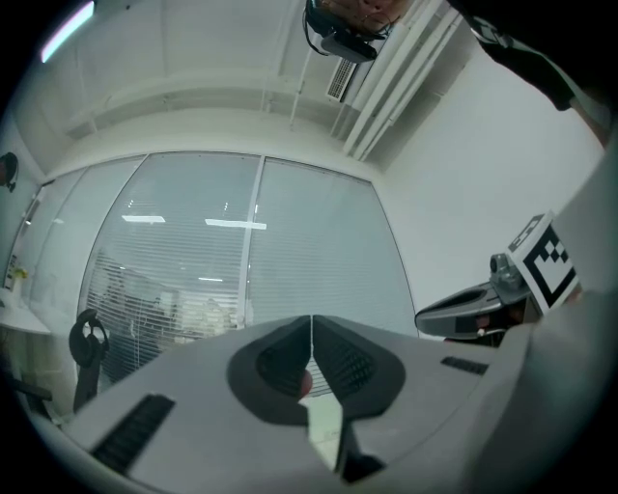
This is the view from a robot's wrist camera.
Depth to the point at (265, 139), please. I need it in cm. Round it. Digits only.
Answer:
120
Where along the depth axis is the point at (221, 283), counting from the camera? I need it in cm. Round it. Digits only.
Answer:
60
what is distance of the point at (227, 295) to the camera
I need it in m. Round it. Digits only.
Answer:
0.58
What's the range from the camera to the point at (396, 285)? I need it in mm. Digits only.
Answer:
895
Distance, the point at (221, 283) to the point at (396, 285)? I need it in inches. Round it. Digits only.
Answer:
41
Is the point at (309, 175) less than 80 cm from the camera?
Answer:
nope
